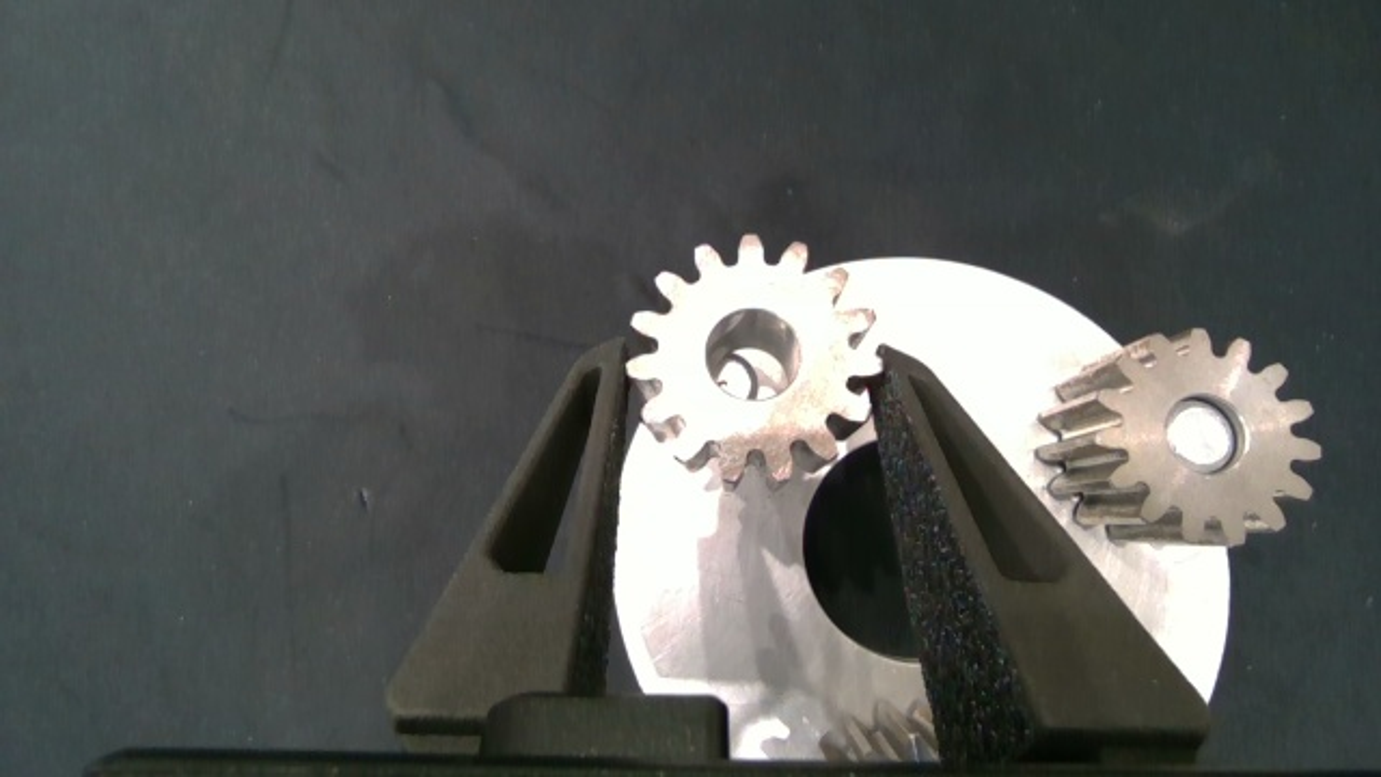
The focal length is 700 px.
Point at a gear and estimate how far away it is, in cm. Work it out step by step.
Pixel: (1177, 450)
Opposite edges: (1173, 539), (1185, 333)
Apparent span = sqrt((1185 - 1173)**2 + (539 - 333)**2) = 206 px
Physical span ~ 3.9 cm
Distance from the camera = focal length * physical span / apparent span = 700 * 3.9 / 206 = 13.3 cm
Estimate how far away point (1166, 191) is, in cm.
18.1
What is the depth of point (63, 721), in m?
0.165
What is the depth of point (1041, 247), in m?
0.179
